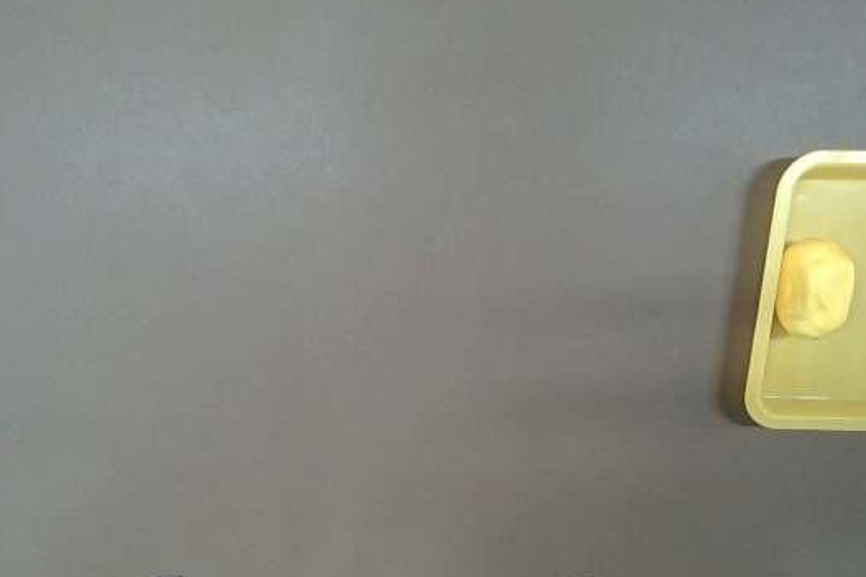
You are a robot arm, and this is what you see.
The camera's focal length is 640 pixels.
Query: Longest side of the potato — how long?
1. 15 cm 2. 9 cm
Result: 2
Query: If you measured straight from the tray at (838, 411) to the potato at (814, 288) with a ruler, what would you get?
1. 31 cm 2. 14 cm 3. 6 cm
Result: 2
